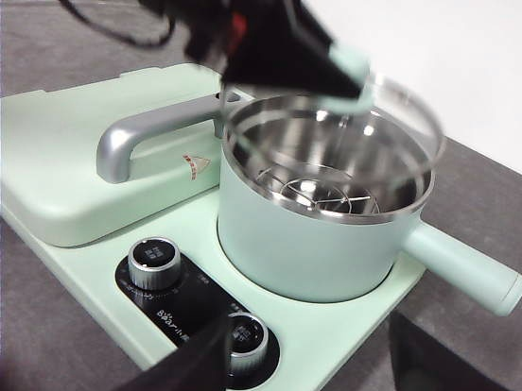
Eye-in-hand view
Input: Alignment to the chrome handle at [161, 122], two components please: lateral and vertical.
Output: 11.0 centimeters to the left / 2.9 centimeters up.
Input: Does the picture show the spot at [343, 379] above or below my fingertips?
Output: Below.
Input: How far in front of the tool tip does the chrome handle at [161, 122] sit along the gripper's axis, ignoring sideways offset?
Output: 21.6 centimeters.
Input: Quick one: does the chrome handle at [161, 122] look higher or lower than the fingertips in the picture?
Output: Higher.
